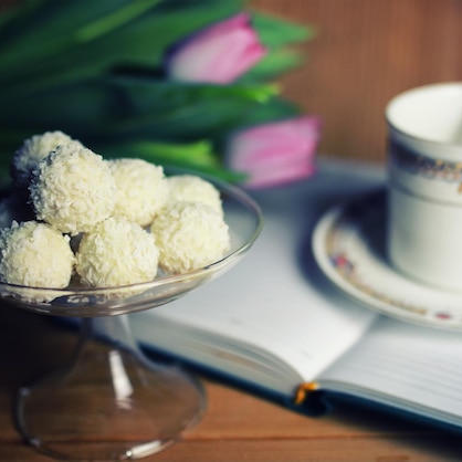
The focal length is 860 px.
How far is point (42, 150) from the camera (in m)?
0.475
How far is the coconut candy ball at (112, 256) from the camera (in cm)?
43.0
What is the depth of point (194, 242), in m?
0.451
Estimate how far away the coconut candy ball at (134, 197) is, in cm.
45.7
